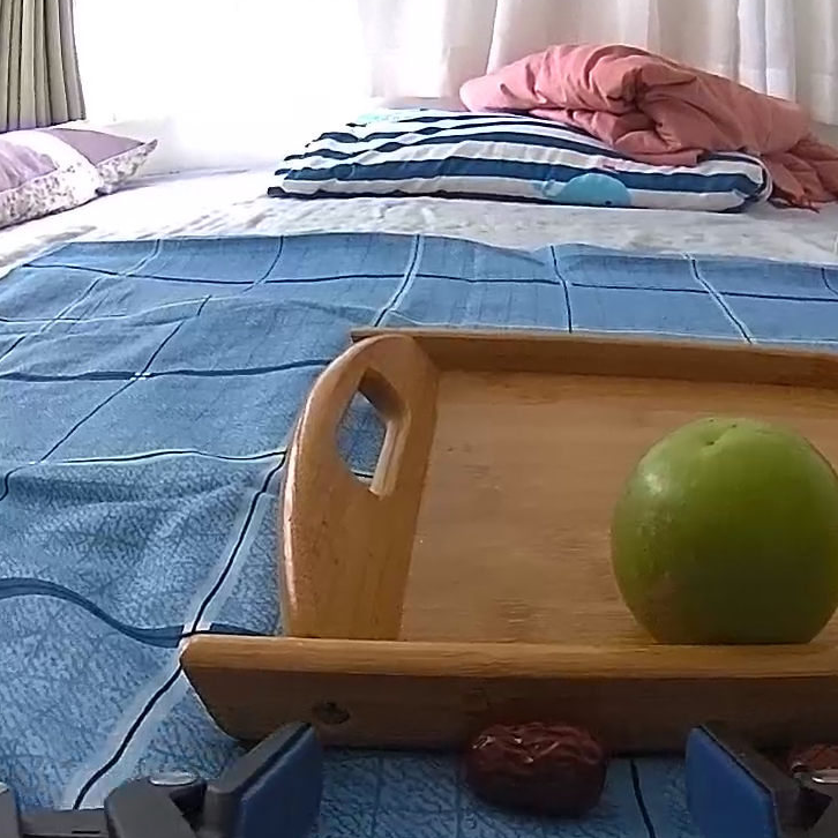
Operator: To put the green apple where the red date is, should it go right or left in the photo?
Robot: left
Operator: Moving the green apple toward the red date: up or down, as seen in the picture?
Robot: down
